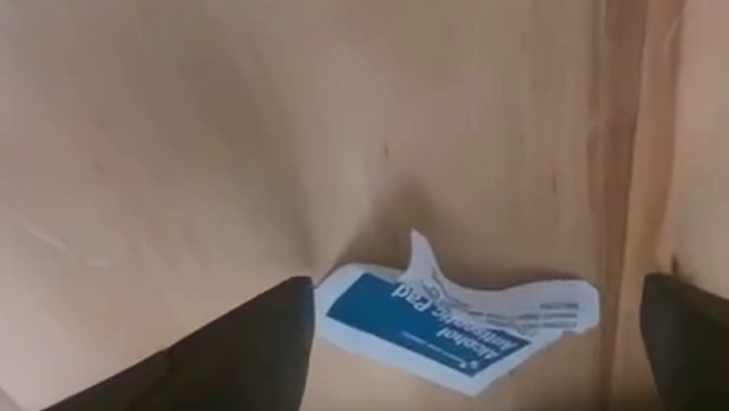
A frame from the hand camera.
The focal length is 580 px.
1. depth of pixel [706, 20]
0.081 m
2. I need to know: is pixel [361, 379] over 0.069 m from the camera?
yes
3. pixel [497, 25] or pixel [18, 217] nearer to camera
pixel [497, 25]
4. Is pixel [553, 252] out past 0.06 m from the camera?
yes
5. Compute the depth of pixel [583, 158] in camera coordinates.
0.097 m
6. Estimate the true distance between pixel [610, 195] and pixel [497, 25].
0.040 m
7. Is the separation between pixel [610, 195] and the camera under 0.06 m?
no
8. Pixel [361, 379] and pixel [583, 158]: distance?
0.075 m
